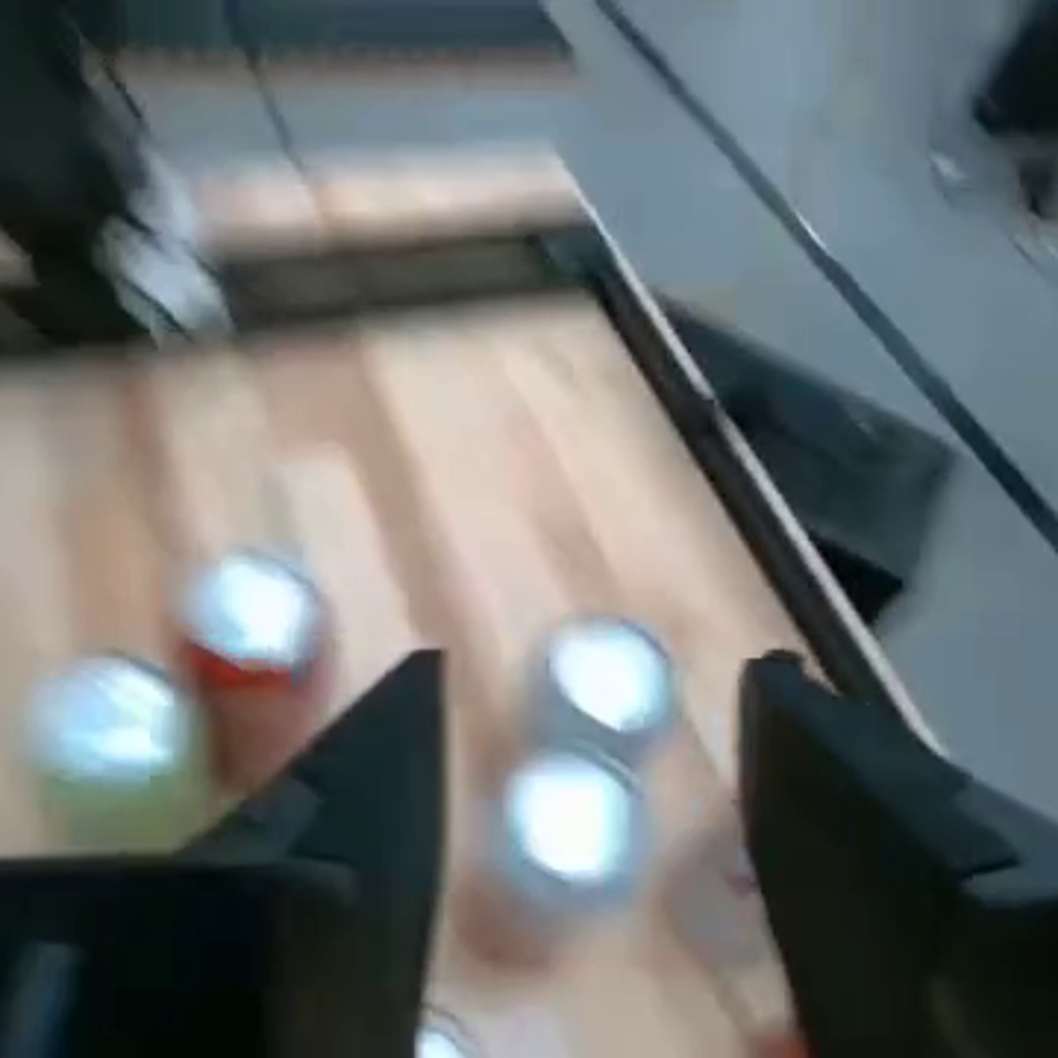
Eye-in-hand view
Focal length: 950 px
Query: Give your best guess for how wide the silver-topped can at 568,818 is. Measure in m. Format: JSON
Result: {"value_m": 0.060}
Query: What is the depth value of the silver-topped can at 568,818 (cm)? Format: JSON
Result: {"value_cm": 35.4}
